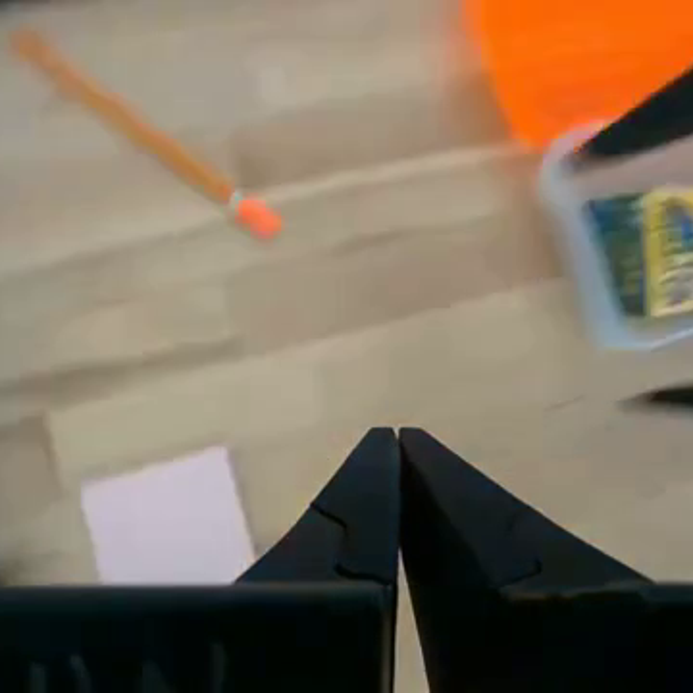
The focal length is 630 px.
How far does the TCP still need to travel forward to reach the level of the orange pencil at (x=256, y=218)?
Roughly 27.0 cm

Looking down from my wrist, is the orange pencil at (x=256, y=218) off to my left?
Yes

